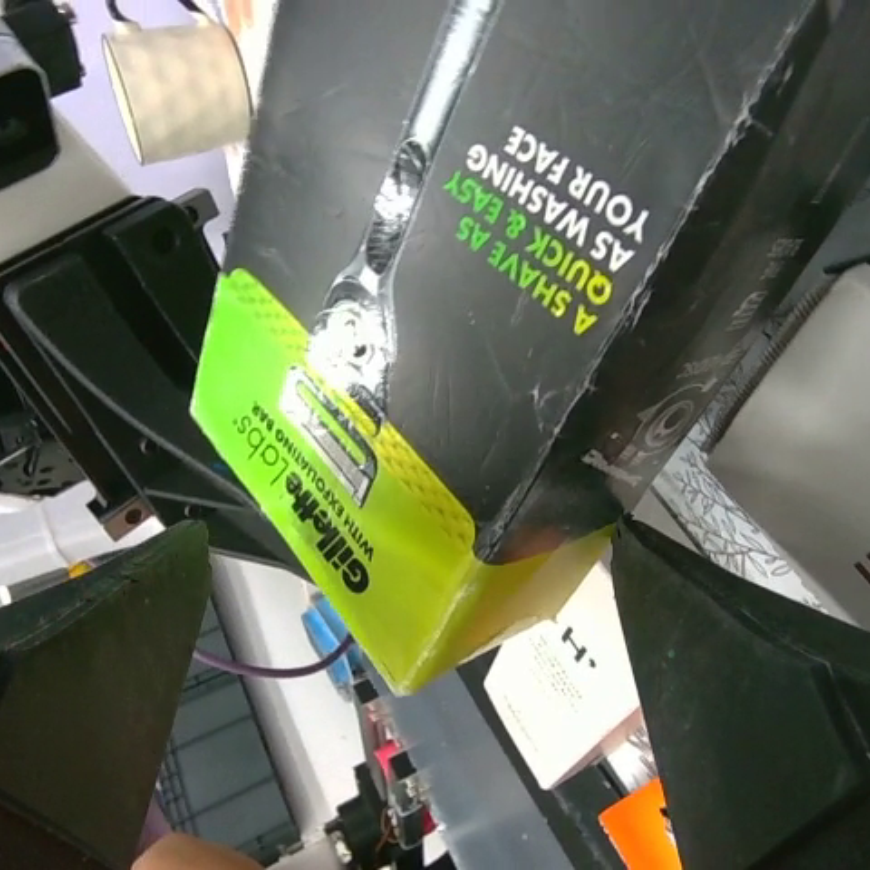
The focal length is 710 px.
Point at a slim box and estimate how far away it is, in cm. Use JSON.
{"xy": [522, 216], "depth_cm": 10.2}
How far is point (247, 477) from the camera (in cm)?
17.0
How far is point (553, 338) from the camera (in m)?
0.10
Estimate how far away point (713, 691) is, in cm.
9.8
